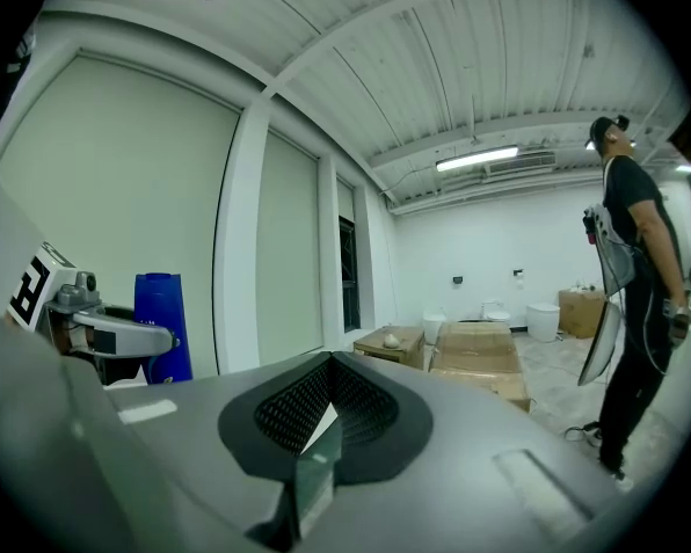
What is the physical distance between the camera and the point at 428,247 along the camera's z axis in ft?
10.163

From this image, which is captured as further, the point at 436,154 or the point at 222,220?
the point at 436,154

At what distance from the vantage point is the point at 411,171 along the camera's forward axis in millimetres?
2443

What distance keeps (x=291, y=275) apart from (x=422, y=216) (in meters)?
2.857

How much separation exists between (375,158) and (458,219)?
6.111 feet

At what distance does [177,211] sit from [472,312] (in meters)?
3.794

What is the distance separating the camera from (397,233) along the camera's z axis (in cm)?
339.6

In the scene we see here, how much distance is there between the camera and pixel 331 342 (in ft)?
5.304

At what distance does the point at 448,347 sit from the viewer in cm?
106.0

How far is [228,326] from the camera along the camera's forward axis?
0.812 m

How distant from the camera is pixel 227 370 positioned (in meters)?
0.783

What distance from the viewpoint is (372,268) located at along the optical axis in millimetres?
2277

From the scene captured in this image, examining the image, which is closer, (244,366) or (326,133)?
(244,366)

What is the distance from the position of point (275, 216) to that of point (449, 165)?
2159 millimetres

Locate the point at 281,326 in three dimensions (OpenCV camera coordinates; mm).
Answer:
(-493, 390, 1280)

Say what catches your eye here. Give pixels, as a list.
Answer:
- blue bottle (159, 299)

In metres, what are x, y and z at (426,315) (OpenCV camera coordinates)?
(1.302, 0.640, 2.700)

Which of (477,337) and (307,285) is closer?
(477,337)
